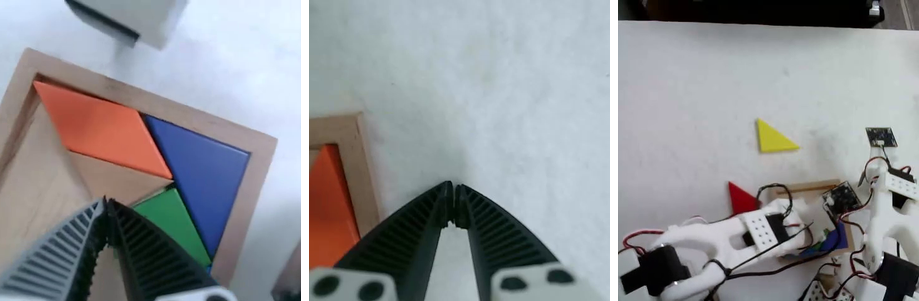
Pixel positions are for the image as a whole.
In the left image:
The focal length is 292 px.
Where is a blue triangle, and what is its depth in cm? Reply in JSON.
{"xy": [201, 174], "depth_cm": 12.5}
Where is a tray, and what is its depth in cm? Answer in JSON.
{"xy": [142, 96], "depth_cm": 12.9}
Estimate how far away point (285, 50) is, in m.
0.13
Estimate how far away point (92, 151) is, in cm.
12.8
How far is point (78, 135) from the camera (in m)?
0.13
